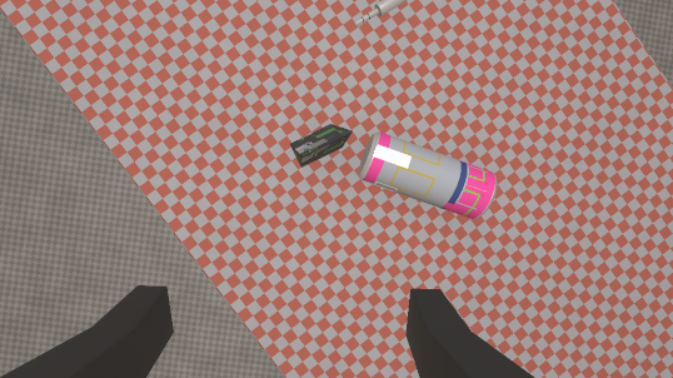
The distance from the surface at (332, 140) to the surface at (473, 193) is 6.0 inches.
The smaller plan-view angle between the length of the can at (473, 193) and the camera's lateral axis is 19°.
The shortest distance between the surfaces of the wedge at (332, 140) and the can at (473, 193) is 0.9 inches.
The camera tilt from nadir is 7°.
